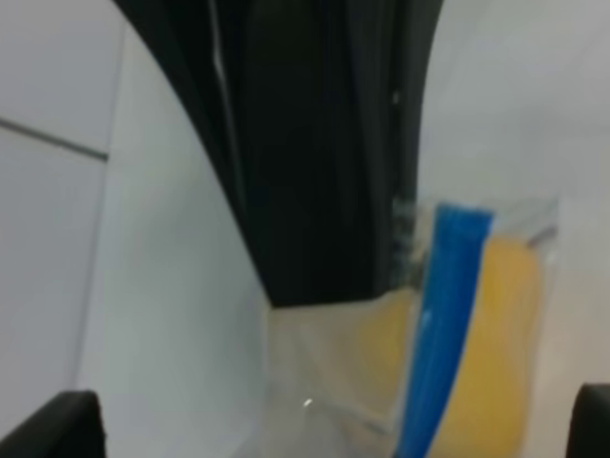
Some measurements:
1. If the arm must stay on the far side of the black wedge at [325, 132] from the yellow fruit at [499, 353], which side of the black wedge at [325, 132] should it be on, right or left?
Left
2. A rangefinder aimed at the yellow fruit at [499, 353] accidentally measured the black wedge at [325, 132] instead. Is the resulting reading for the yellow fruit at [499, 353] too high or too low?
Too low
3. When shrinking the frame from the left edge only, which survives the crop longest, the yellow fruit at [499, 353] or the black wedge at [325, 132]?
The yellow fruit
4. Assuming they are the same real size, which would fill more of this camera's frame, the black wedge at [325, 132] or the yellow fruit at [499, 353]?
The black wedge
